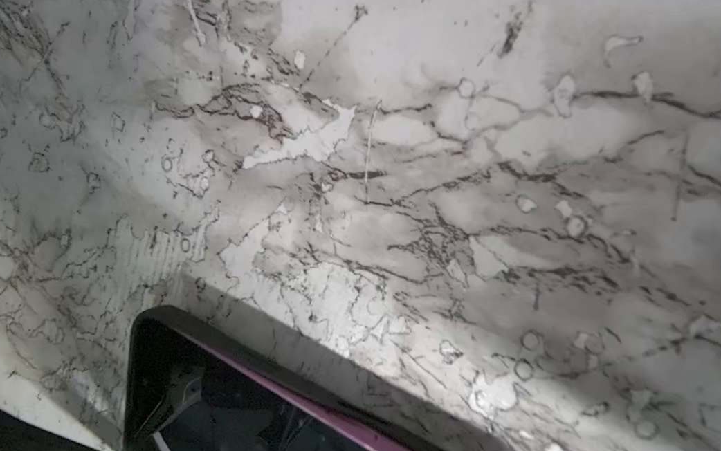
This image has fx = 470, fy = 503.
1. Give me the depth of the point at (567,337). I need it in metres. Number only.
0.121
2. How far is the point at (671,283) from where the picture was taken? I need it in metres. Number only.
0.109
3. depth from camera for the point at (609,183)
I need it in metres. Number only.
0.115
4. Between the point at (581,21) and the point at (602,70), what's the distance? I need it in metres. Number only.
0.013
5. Tell me the distance between the camera and the point at (550,273). I need it in metres. Number only.
0.123
